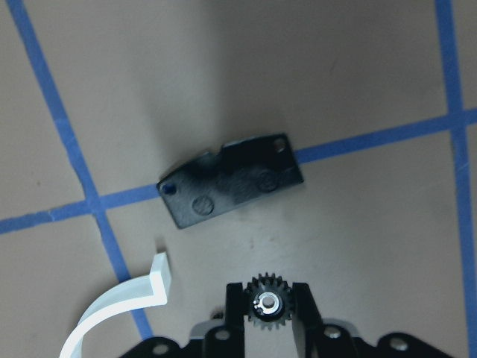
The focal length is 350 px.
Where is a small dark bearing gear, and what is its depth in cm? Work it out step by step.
Pixel: (269, 294)
Edge pixels: (247, 304), (292, 298)
Size in the image = sqrt((292 - 247)^2 + (304 - 298)^2) = 45 px
Real size ≈ 1.9 cm
Distance = focal length * real size / size in the image = 350 * 1.9 / 45 = 14.8 cm
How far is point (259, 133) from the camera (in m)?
0.217
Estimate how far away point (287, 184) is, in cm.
21.6
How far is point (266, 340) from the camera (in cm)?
11.0
